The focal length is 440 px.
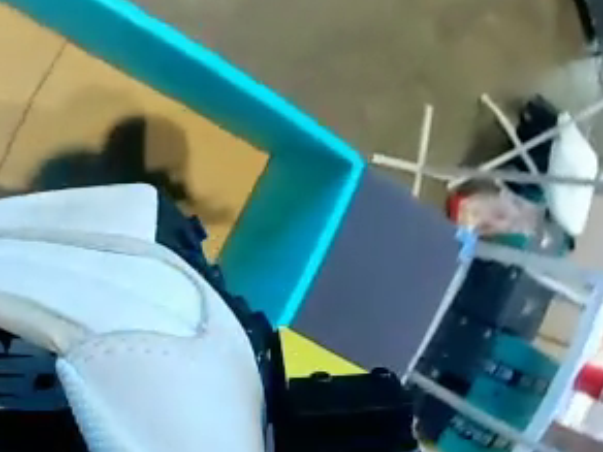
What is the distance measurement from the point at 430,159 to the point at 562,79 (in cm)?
122.6

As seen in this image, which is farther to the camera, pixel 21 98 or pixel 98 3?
pixel 21 98

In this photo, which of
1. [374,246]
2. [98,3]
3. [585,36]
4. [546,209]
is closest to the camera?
[98,3]

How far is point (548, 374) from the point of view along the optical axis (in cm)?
133.3

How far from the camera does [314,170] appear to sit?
12.81 inches

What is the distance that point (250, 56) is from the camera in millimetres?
1193

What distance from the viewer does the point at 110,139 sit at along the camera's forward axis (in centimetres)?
33.0

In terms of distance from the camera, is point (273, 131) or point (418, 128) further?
point (418, 128)

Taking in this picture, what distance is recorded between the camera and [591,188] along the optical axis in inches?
57.14

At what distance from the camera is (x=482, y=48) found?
1.658m

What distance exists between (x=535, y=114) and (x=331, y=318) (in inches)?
69.83

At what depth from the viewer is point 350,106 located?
1380mm

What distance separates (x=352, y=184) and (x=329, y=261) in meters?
0.188

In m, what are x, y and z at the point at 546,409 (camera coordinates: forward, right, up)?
(1.034, 0.713, -0.545)

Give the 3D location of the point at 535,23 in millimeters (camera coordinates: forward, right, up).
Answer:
(1864, 1267, 996)

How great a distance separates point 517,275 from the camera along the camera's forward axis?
137.7 centimetres

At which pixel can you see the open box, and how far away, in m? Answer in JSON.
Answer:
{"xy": [104, 5], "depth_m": 0.190}
